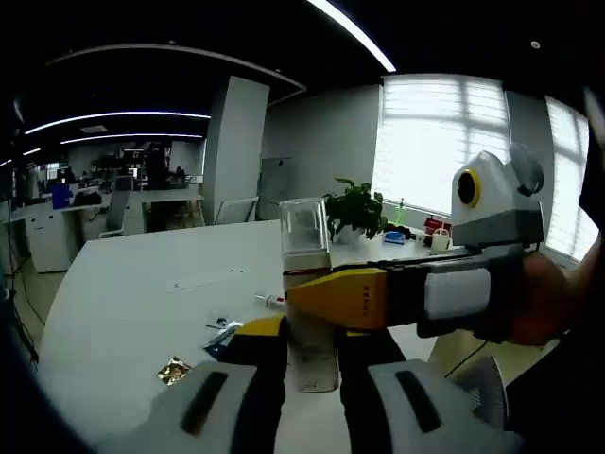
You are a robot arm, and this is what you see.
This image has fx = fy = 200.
straight-line distance the surface at 406,123 to the surface at 231,330:
267.4 centimeters.
the surface at 428,78 farther than the surface at 231,330 by:
129.6 centimeters.
camera-nearest of the surface at 308,187 and the surface at 350,285:
The surface at 350,285.
d_depth(the surface at 406,123, the surface at 341,236):
99.8 centimeters.
3D dist the surface at 350,285 to the surface at 428,78:
292.6 centimeters.
the surface at 337,220 z distance from camera:
102.0 centimeters.
